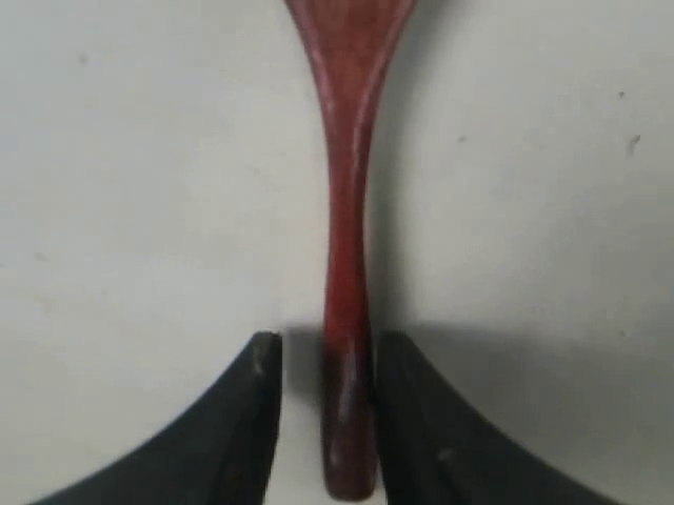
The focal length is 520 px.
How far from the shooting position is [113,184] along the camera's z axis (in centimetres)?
11.1

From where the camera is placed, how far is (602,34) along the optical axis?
0.114 m

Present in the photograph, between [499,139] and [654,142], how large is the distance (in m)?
0.039

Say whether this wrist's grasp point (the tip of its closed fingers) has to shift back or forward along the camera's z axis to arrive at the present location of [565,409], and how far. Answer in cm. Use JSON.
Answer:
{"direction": "forward", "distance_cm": 3.0}

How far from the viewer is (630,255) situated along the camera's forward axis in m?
0.135

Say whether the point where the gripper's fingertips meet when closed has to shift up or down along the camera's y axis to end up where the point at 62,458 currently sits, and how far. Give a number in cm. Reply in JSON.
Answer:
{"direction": "down", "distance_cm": 2.6}

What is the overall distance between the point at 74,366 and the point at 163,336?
22 millimetres

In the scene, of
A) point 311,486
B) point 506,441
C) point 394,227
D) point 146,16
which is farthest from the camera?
point 311,486

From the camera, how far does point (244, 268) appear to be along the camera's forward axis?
0.401 feet

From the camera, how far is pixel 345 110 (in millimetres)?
97

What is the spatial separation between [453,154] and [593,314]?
6.1cm

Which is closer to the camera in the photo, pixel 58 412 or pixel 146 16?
pixel 146 16

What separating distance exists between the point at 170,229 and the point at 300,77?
4.4cm

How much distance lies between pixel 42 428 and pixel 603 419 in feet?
0.501

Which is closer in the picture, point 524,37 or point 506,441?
point 506,441

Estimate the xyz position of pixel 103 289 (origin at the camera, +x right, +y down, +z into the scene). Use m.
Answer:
(-0.053, 0.013, 0.120)

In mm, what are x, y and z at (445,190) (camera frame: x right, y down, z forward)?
(26, -9, 122)

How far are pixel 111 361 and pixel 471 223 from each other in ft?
0.305

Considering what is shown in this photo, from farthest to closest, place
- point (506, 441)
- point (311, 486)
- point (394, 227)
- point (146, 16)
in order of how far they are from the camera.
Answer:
point (311, 486), point (394, 227), point (146, 16), point (506, 441)

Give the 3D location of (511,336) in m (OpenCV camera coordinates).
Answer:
(0.047, 0.028, 0.139)

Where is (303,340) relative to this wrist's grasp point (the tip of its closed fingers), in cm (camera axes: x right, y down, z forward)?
(-0.7, -0.4, 1.1)

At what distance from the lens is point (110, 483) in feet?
0.203

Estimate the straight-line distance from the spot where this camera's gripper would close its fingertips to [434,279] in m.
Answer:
0.034

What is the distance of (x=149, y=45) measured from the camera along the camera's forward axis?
103 mm

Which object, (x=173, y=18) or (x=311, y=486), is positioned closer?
(x=173, y=18)

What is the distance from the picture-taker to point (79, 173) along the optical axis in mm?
109

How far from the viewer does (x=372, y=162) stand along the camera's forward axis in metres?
0.117
